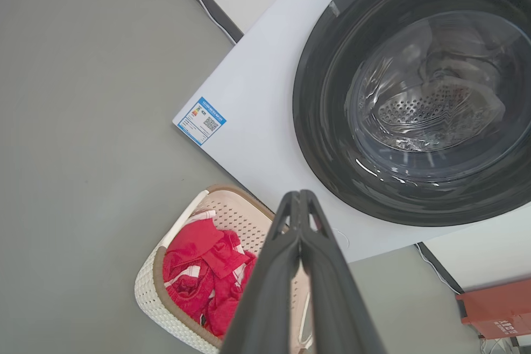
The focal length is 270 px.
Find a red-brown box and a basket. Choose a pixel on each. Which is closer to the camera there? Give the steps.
Red-brown box: pixel (519, 308), depth ≈ 150.9 cm
Basket: pixel (174, 308), depth ≈ 34.9 cm
Comparison: 34.9 < 150.9
Closer: basket
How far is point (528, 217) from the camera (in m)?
1.265
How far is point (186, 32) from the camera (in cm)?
86.6
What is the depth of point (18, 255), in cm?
35.9
